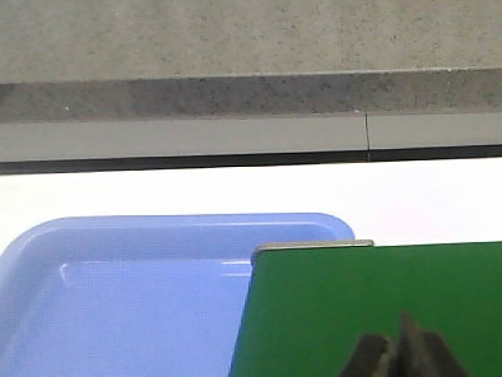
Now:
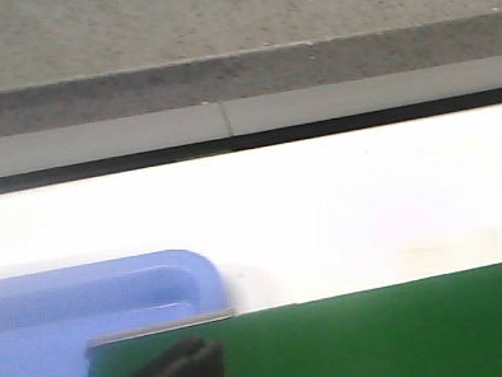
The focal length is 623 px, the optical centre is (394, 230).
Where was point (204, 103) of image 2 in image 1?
[356, 111]
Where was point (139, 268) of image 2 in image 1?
[287, 221]
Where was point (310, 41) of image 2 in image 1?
[451, 68]
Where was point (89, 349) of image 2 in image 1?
[258, 252]
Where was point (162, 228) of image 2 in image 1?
[302, 206]
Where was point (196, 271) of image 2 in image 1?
[333, 229]
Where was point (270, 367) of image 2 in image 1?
[397, 284]
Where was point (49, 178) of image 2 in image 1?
[215, 163]
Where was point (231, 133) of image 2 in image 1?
[368, 145]
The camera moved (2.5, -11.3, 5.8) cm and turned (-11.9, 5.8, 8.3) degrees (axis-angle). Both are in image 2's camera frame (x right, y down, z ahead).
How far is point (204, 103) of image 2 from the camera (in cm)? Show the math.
Match in image 1: (356, 111)
Lens distortion: small
With the camera's turn undone = (356, 111) rotated by (11.9, -5.8, -8.3) degrees = (259, -21)
Shift in y = -21 − 103 = -124 px
Pixels from centre = -21 − 230 = -251 px
Depth = (focal length × move down − pixels from centre × move ahead) ÷ shift = (623 × (-11.3) − (-251) × 5.8) ÷ (-124) = (-7039.9 − (-1455.8)) ÷ (-124) = -5584.1 ÷ (-124) = 45.0 cm
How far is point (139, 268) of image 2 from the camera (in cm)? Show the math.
Match in image 1: (287, 221)
Lens distortion: small
With the camera's turn undone = (287, 221) rotated by (11.9, -5.8, -8.3) degrees = (208, 109)
Shift in y = 109 − 268 = -159 px
Pixels from centre = 109 − 230 = -121 px
Depth = (focal length × move down − pixels from centre × move ahead) ÷ shift = (623 × (-11.3) − (-121) × 5.8) ÷ (-159) = (-7039.9 − (-701.8)) ÷ (-159) = -6338.1 ÷ (-159) = 39.9 cm
